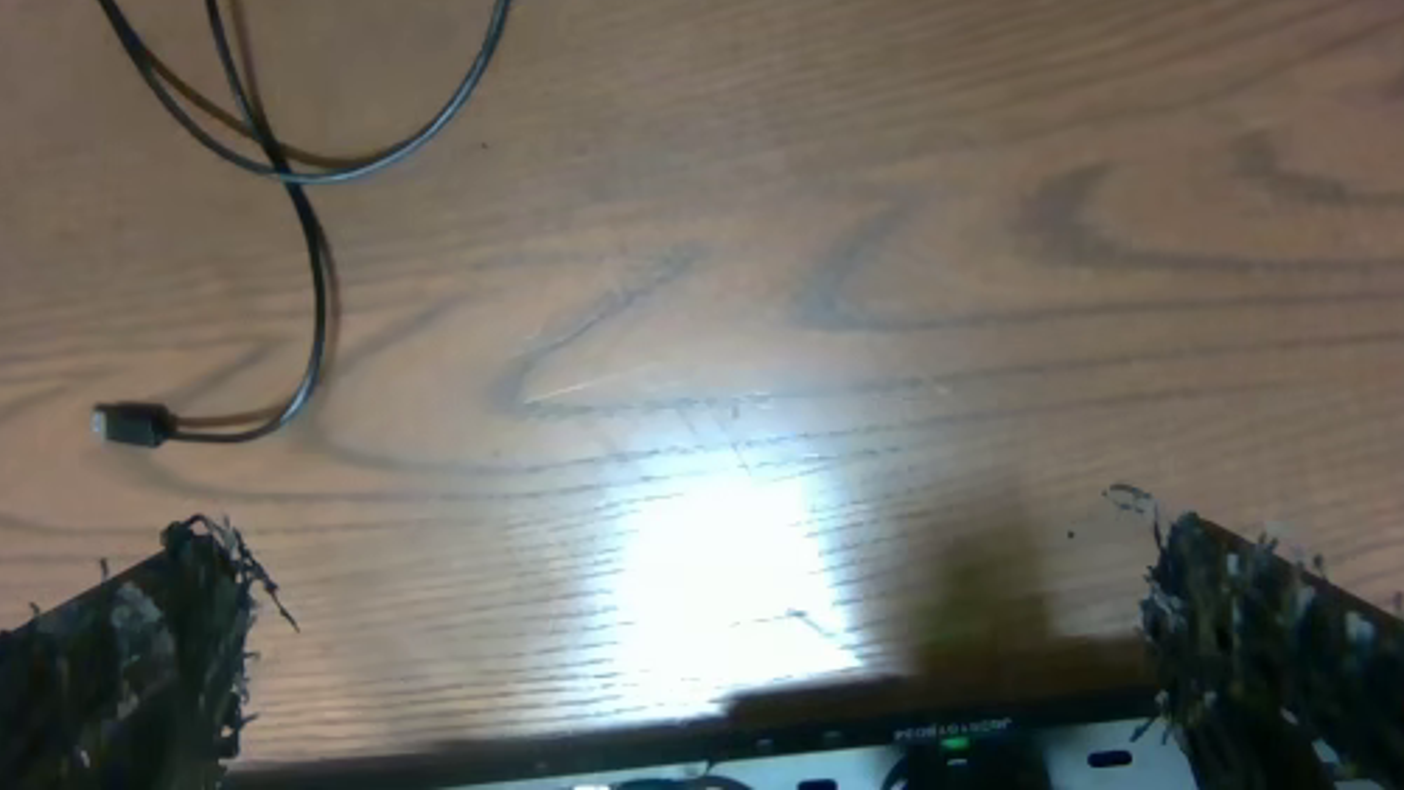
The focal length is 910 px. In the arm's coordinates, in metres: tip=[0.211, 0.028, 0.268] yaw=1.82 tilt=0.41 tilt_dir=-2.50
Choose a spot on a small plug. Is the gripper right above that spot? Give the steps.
Small plug: pixel (138, 424)
Going straight down, the gripper lands at: (791, 332)
Offset right in the image ≈ -0.299 m
Offset up in the image ≈ -0.050 m
Image right, in the arm's axes = (cos(yaw), sin(yaw)) = (cos(1.82), sin(1.82)) = (-0.247, 0.969)
Image up, in the arm's axes = (-sin(yaw), cos(yaw)) = (-0.969, -0.247)
Move = offset right × image right + offset up × image up = -0.299 × (-0.247, 0.969) + (-0.050) × (-0.969, -0.247) = (0.122, -0.277) m
New position = tip + move = (0.211, 0.028) + (0.122, -0.277) = (0.333, -0.249) m
Length of the move = √(0.122² + (-0.277)²) = 0.303 m
Lined up (within 0.02 m)? 0.303 ≥ 0.02, so no
